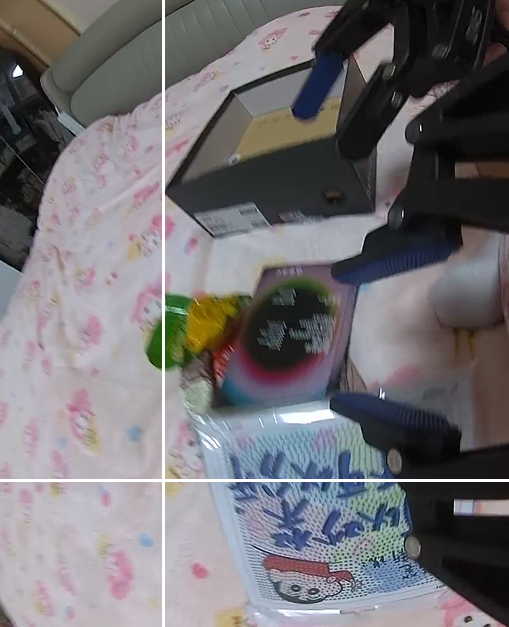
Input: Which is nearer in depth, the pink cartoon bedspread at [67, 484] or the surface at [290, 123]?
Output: pink cartoon bedspread at [67, 484]
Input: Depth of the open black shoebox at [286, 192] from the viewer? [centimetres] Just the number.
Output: 30.2
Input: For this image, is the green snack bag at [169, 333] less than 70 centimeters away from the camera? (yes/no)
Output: Yes.
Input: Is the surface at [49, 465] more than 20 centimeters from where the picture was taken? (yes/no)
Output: Yes.
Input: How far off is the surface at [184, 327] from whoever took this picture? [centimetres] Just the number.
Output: 33.2
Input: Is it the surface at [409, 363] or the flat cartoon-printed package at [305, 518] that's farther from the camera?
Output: surface at [409, 363]
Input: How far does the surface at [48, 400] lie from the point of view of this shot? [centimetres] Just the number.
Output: 42.4
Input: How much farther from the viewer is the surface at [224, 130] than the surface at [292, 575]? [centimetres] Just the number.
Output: 32.9
